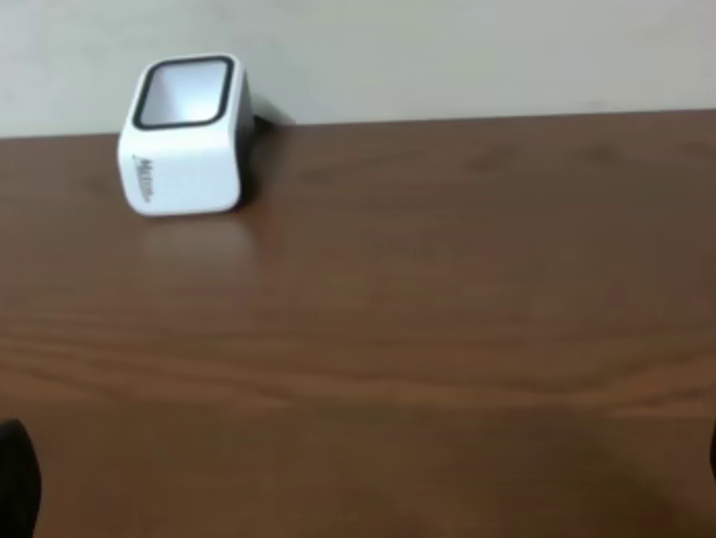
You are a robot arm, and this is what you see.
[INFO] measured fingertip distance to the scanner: 41.5 cm
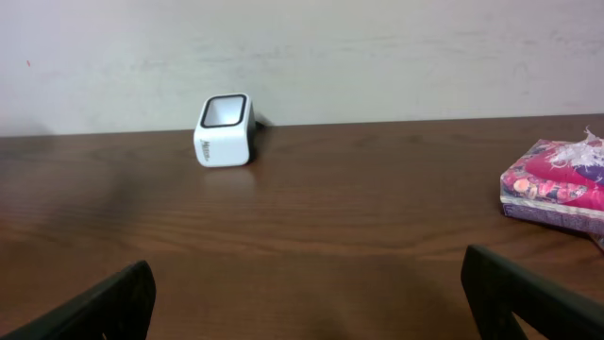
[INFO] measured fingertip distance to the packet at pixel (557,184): 31.8 cm
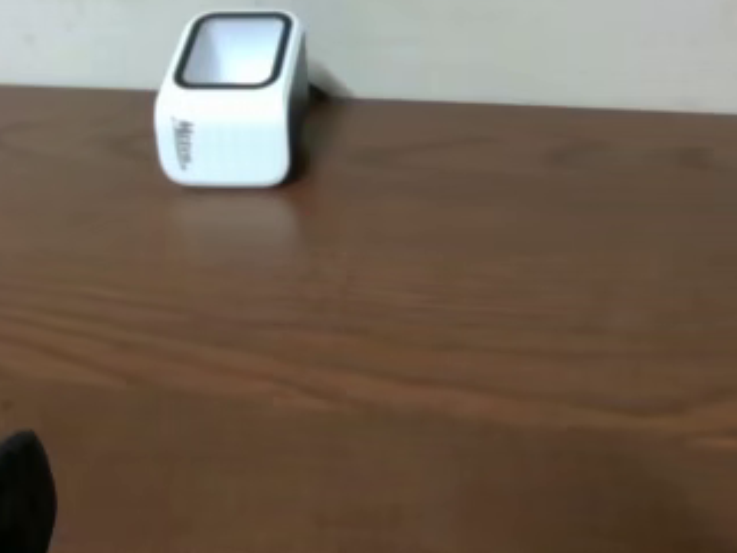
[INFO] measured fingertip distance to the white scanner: 39.8 cm
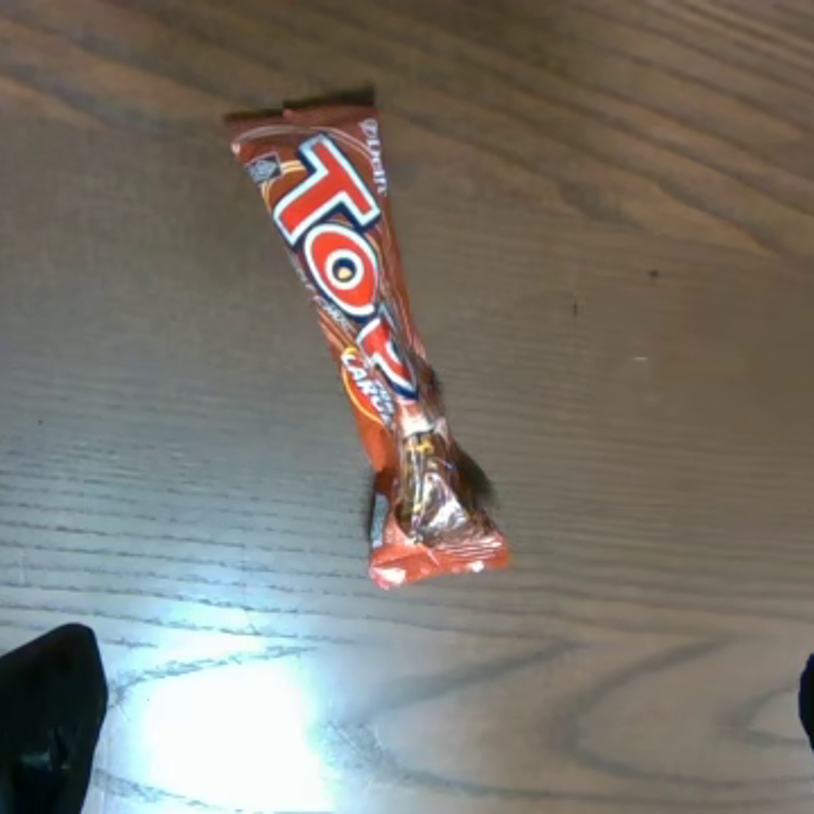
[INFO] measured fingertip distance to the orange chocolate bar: 16.0 cm
